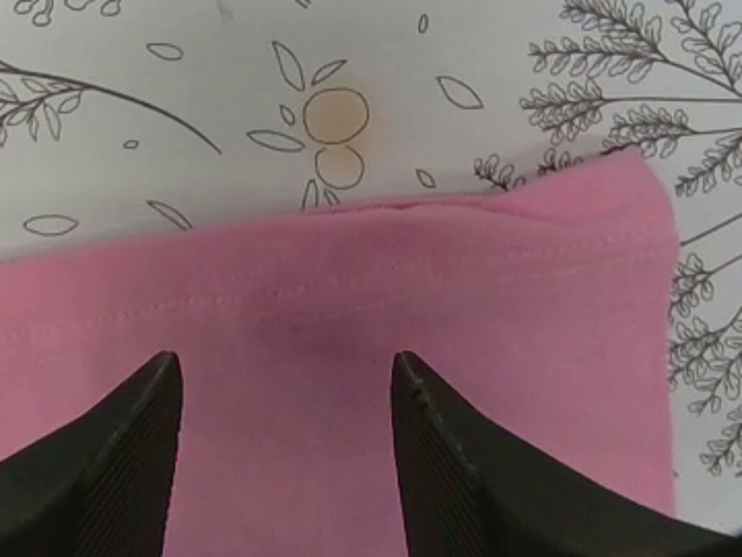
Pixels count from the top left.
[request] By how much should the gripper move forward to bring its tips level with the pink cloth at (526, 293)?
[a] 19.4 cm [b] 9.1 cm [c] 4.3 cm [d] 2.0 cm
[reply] [d] 2.0 cm
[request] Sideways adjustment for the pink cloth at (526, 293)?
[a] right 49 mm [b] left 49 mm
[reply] [a] right 49 mm
